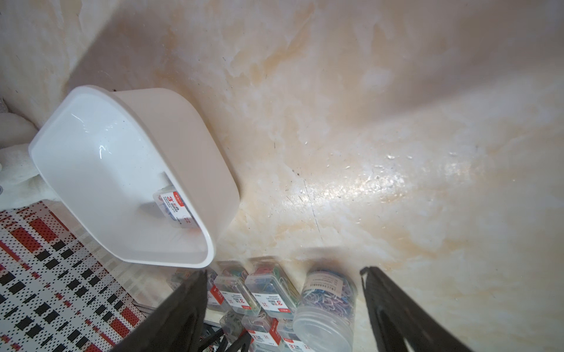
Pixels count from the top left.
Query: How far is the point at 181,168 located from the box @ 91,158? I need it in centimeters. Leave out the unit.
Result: 21.3
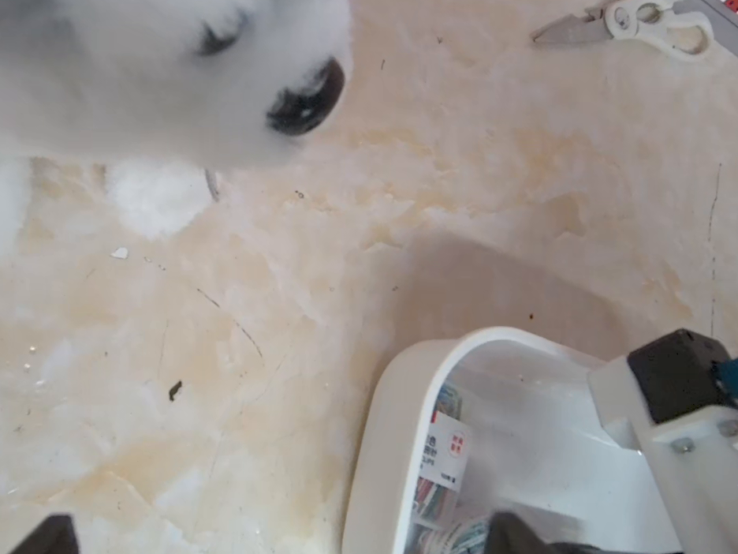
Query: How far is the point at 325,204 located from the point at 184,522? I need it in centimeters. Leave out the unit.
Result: 16.8
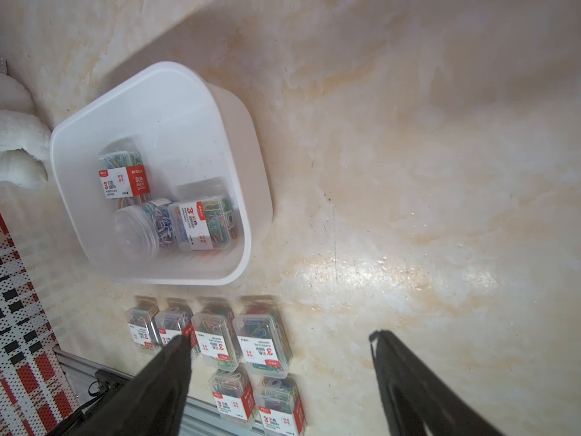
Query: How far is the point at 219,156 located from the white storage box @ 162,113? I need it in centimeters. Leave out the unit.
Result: 7.8
